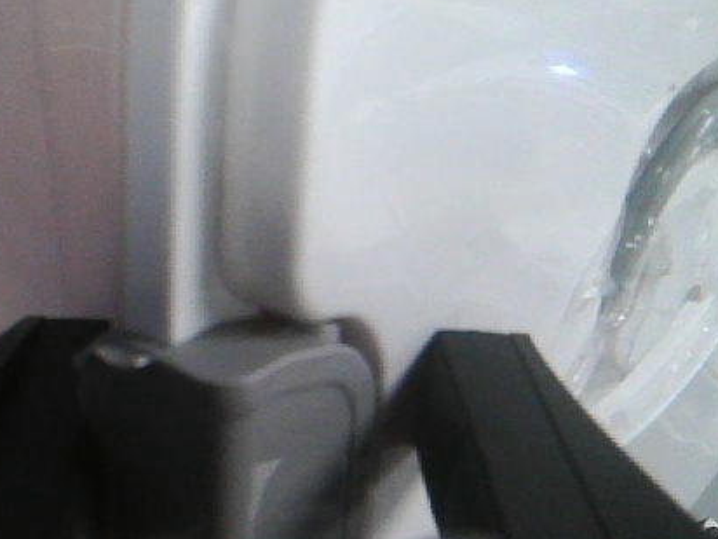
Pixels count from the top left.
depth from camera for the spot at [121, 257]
About 9.7 cm

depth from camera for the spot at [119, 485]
About 9.3 cm

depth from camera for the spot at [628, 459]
About 9.0 cm

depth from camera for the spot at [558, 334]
About 16.5 cm

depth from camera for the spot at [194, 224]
About 9.4 cm

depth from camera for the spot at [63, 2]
About 9.1 cm

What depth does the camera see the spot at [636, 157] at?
About 16.5 cm

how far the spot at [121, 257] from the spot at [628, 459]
About 5.7 cm

